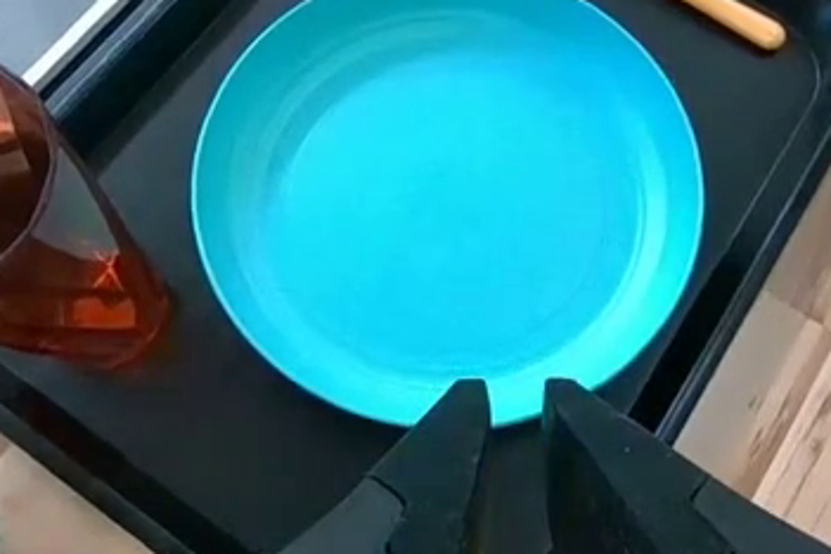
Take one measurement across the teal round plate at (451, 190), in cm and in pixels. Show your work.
True span ≈ 25.1 cm
Opposite edges: (192, 194), (701, 194)
Apparent span = 701 - 192 = 509 px
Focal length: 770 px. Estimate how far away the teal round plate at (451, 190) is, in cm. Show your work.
Depth = focal length × true span / apparent span = 770 × 25.1 / 509 = 38.0 cm
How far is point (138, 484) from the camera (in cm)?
35.8
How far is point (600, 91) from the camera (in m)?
0.422
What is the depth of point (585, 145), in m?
0.421
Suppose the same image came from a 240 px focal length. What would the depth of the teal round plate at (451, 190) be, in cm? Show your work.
Depth = focal length × true span / apparent span = 240 × 25.1 / 509 = 11.8 cm
